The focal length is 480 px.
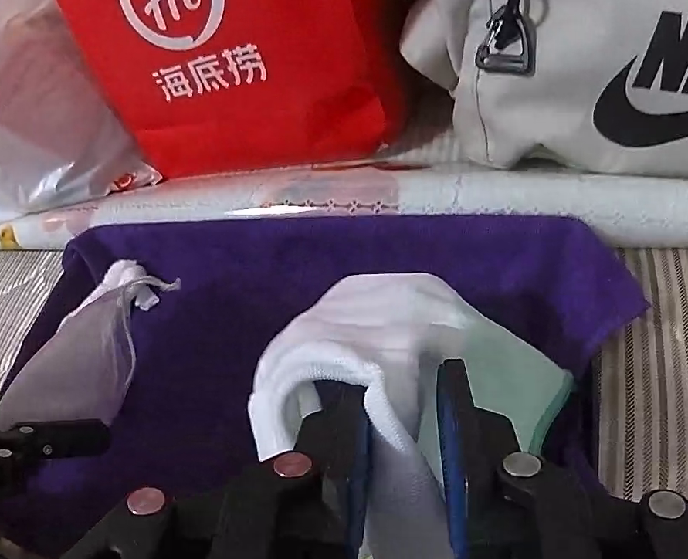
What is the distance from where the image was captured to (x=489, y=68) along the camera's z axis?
22.5cm

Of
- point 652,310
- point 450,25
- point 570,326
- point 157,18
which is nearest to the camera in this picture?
point 570,326

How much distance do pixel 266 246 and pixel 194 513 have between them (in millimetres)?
202

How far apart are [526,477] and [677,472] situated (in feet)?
0.47

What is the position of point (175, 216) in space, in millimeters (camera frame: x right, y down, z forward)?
(-111, -39, 295)

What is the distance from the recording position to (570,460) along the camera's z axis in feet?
0.47

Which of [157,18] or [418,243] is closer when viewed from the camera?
[418,243]

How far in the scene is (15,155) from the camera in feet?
1.09

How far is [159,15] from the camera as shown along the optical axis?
10.36 inches

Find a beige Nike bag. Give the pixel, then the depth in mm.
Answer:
(668, 49), 169 mm

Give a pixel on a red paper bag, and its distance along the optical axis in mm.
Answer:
(228,21), 258 mm

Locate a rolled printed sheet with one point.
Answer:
(472,197)

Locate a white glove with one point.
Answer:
[364, 344]

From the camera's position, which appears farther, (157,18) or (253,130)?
(253,130)

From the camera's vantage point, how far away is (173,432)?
0.767 ft

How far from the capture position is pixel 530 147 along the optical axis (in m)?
0.23

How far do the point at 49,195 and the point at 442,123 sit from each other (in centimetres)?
34.6

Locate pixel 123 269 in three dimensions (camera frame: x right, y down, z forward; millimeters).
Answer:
(-150, -5, 299)

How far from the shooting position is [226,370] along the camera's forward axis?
25.0 cm

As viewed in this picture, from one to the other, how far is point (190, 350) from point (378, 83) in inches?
7.88

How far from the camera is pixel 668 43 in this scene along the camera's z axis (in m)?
0.17
